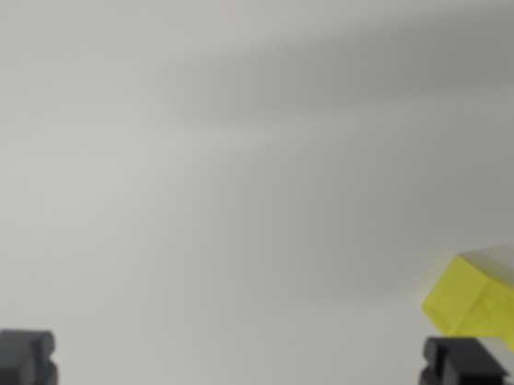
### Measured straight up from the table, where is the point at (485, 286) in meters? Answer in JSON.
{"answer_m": 0.054}

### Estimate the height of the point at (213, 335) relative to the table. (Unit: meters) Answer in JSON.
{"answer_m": 0.000}

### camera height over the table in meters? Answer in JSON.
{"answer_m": 0.362}

